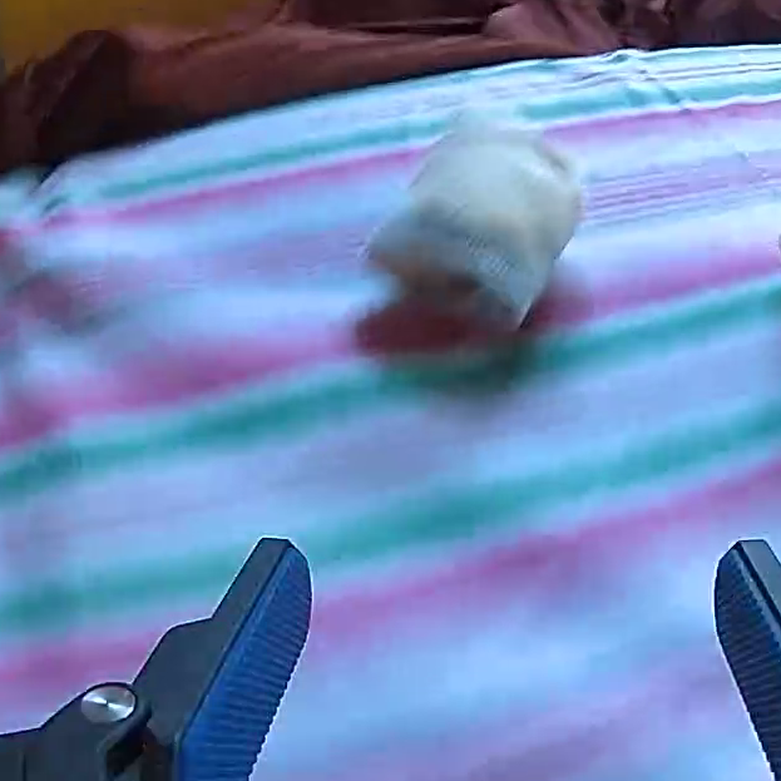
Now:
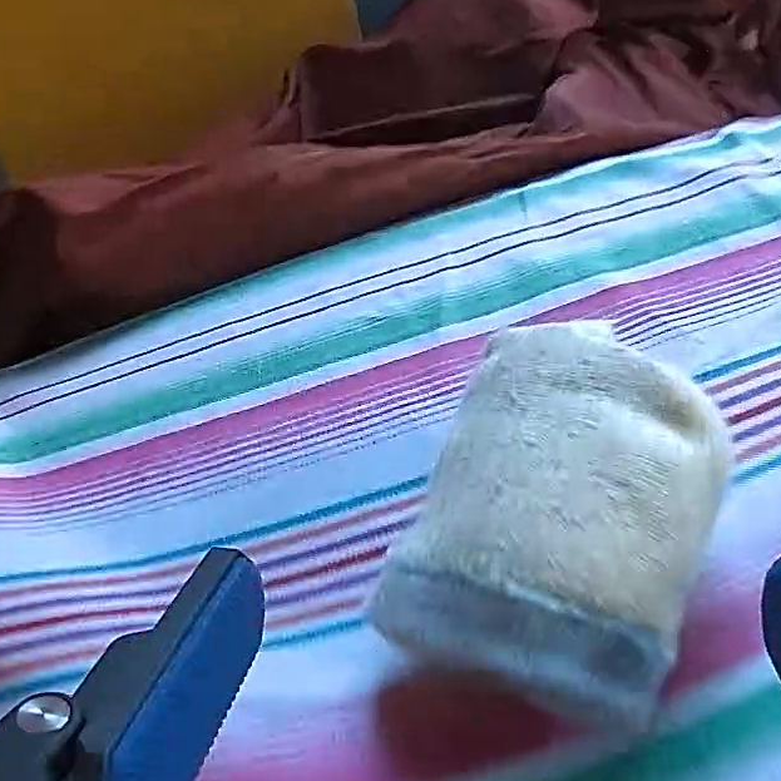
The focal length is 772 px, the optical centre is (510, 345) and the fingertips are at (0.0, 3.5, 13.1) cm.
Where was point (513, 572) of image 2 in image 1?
[457, 218]
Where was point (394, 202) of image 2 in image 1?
[378, 70]
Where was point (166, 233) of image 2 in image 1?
[212, 71]
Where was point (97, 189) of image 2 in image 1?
[163, 37]
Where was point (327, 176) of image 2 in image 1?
[332, 47]
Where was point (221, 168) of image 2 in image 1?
[252, 35]
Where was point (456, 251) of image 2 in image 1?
[423, 101]
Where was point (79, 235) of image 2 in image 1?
[148, 64]
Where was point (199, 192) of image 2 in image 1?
[238, 47]
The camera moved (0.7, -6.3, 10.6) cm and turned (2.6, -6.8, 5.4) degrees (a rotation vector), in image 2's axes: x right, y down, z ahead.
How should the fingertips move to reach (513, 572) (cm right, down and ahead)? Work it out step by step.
In image 1: (457, 218)
Lens distortion: small
With the camera's turn undone = (457, 218) rotated by (-2.6, 6.8, -5.4) degrees = (539, 255)
Parallax in y = 255 − 572 = -317 px
Pixels from centre = 255 − 345 = -90 px
Depth = (focal length × move down − pixels from centre × move ahead) ÷ parallax = (772 × (-6.3) − (-90) × 10.6) ÷ (-317) = (-4863.6 − (-954)) ÷ (-317) = -3909.6 ÷ (-317) = 12.3 cm
Right of the camera = (x − centre x) × depth ÷ focal length = (513 − 510) × 12.3 ÷ 772 = 0.0 cm
Down from the camera = (y − centre y) × depth ÷ focal length = (572 − 345) × 12.3 ÷ 772 = 3.6 cm
From the fingertips = (right, down, depth) − fingertips = (0.0, 3.6, 12.3) − (0.0, 3.5, 13.1) = (0.0, 0.1, -0.8) cm
Between the fingers? yes
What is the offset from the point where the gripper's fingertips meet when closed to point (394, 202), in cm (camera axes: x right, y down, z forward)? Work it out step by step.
In image 1: (378, 70)
Lens distortion: too large to triangulate
Depth by eye ≈ 25.5 cm
Right of the camera = (x − centre x) × depth ÷ focal length = (394 − 510) × 25.5 ÷ 772 = -3.8 cm
Down from the camera = (y − centre y) × depth ÷ focal length = (202 − 345) × 25.5 ÷ 772 = -4.7 cm
From the fingertips = (right, down, depth) − fingertips = (-3.8, -4.7, 25.5) − (0.0, 3.5, 13.1) = (-3.8, -8.2, 12.4) cm
Between the fingers? no
